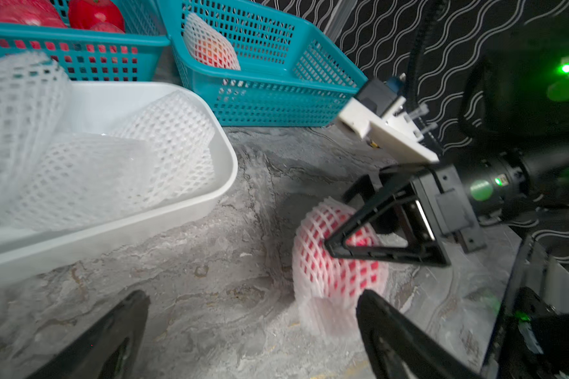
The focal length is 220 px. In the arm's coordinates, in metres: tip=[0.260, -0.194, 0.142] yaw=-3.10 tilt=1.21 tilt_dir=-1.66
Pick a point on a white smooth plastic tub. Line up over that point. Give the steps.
White smooth plastic tub: at (2, 256)
Going straight down, the gripper lands at: (203, 344)
Error right in the image ≈ -0.133 m
Error up in the image ≈ 0.028 m
Image right, in the arm's axes = (cos(yaw), sin(yaw)) = (cos(-3.10), sin(-3.10)) = (-0.999, -0.042)
Image up, in the arm's axes = (-sin(yaw), cos(yaw)) = (0.042, -0.999)
Move = error right · image right + error up · image up = -0.133 · (-0.999, -0.042) + 0.028 · (0.042, -0.999) = (0.134, -0.022) m
New position = tip + move = (0.260, -0.194) + (0.134, -0.022) = (0.394, -0.216) m
Length of the move = √(0.134² + (-0.022)²) = 0.136 m
Already lined up (within 0.02 m)? 0.136 ≥ 0.02, so no
